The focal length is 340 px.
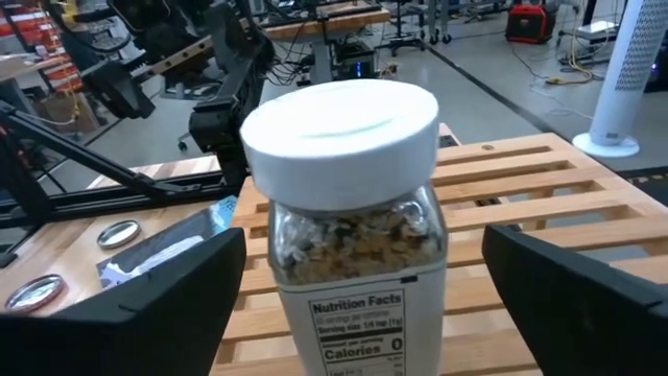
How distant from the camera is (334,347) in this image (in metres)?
0.090

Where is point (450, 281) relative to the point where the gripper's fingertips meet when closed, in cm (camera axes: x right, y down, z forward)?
(4.5, 2.6, 5.2)

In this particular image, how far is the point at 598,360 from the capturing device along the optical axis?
2.71 inches

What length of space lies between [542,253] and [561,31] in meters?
4.377

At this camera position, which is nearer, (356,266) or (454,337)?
(356,266)

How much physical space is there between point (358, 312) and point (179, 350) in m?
0.041

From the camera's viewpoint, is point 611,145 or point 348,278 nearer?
point 348,278

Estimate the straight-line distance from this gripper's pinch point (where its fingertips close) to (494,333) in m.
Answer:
0.072

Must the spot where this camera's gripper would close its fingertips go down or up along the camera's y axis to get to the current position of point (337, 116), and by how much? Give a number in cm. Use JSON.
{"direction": "up", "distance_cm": 3.4}

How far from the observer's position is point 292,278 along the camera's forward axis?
7.8cm

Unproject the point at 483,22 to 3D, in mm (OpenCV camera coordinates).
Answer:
(2044, -2236, 4587)

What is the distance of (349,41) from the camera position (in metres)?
2.430

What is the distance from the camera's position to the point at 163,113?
335.4 centimetres

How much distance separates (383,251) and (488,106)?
108.71 inches

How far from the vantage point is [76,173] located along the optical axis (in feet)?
7.570

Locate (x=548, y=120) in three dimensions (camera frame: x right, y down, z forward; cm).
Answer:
(138.9, -43.0, 218.0)

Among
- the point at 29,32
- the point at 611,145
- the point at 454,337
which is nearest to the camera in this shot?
the point at 454,337

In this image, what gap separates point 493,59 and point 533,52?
38.9 centimetres

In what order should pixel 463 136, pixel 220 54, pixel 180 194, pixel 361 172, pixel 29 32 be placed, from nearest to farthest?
pixel 361 172 < pixel 220 54 < pixel 180 194 < pixel 463 136 < pixel 29 32

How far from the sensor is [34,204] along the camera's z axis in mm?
581

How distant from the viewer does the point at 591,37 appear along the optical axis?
3.036 meters

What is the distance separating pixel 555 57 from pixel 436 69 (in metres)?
1.074

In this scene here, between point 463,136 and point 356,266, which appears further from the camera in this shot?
point 463,136

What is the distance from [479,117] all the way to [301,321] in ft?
8.398

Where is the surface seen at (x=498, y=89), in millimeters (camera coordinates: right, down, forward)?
(1344, -797, 2754)

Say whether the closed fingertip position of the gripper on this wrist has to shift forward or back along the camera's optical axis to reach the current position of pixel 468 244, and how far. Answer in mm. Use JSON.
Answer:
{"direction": "forward", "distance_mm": 70}

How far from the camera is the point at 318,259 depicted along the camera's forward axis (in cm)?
7.6
